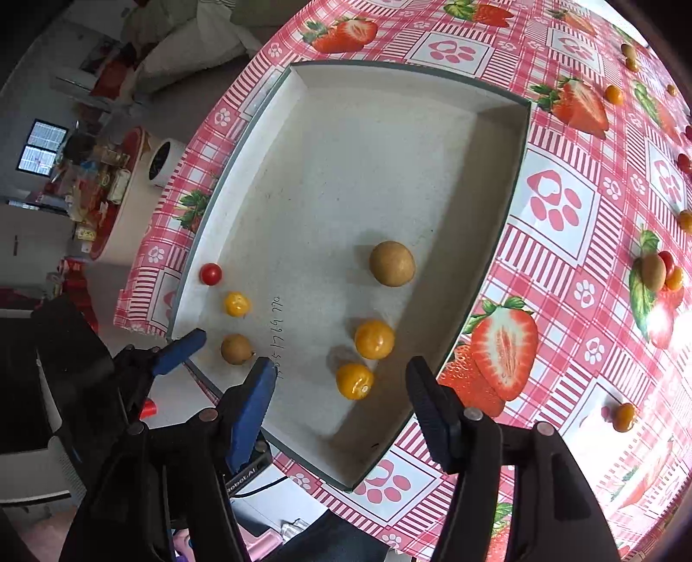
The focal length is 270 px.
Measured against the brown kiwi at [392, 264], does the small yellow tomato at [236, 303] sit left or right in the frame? Left.
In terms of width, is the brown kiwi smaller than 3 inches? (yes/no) Yes.
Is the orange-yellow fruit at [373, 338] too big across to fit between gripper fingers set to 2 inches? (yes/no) No.
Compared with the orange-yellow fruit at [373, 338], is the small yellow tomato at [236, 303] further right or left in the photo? Left.
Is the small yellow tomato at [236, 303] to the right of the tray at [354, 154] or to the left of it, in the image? Left.
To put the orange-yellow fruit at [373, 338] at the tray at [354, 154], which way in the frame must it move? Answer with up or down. Up.
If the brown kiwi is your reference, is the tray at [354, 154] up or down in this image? Up.
